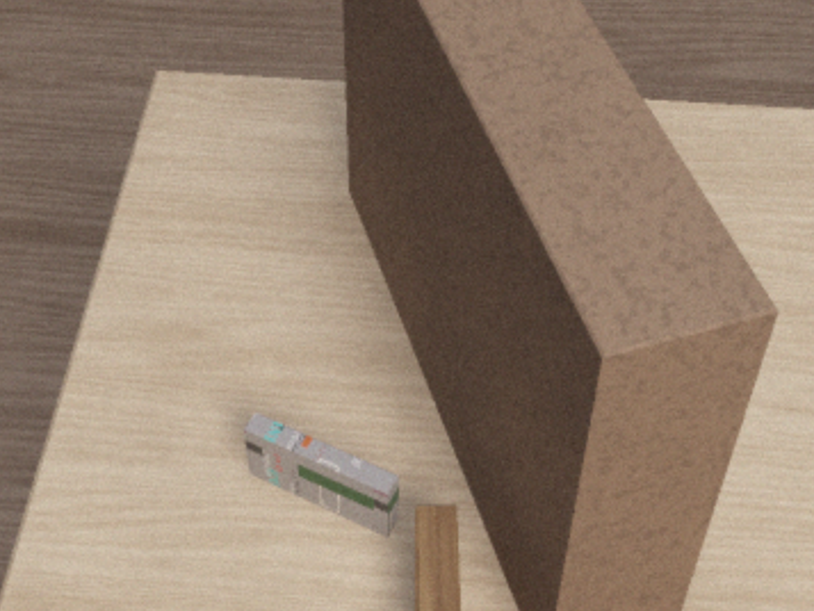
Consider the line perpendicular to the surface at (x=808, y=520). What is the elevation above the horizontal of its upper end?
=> Around 90°
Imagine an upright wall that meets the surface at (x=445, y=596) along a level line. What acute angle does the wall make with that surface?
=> Around 89°
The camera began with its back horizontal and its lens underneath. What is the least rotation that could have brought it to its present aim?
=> Around 38°
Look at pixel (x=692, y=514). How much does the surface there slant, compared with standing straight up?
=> Around 0°
